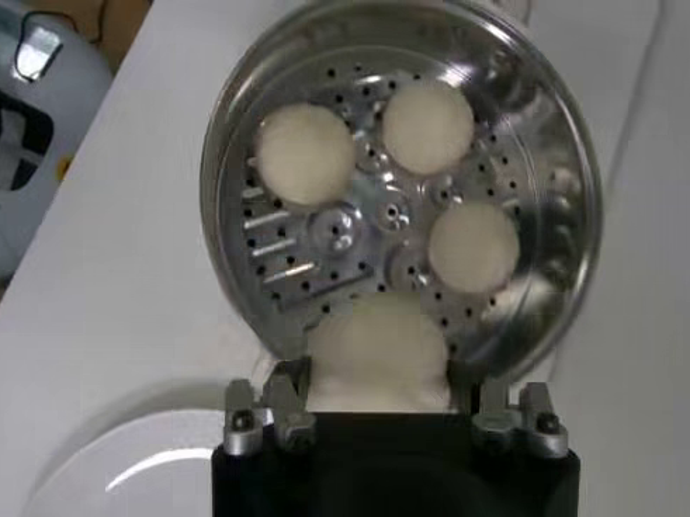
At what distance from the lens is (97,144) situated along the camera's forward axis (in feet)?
1.587

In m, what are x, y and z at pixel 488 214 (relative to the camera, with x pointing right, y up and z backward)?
(0.114, 0.035, -0.363)

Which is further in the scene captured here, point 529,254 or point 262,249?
point 529,254

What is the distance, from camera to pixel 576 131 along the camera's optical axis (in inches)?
13.80

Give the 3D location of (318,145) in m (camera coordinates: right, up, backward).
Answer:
(-0.019, 0.082, -0.334)

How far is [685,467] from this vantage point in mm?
542

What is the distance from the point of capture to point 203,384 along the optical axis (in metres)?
0.483

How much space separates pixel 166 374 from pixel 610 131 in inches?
24.90

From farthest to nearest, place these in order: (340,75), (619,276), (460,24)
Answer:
(619,276), (340,75), (460,24)

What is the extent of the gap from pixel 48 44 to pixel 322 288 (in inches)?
38.17

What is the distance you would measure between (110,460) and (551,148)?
1.621ft

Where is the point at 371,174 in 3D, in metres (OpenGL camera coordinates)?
(0.023, 0.070, -0.384)

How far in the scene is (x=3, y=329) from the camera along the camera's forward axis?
45.2 cm

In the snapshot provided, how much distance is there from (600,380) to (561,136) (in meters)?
0.330

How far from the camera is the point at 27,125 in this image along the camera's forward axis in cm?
90.5

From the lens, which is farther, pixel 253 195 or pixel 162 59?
pixel 162 59

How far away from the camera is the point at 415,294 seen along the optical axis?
1.260 ft

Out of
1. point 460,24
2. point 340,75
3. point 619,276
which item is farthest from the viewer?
point 619,276

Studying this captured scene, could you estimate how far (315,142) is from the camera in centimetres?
33.4

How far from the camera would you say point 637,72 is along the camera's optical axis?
0.630m

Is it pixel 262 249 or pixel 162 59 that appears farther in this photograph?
pixel 162 59

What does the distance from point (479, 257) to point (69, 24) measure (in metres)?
1.079

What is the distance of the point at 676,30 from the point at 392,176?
1.763ft
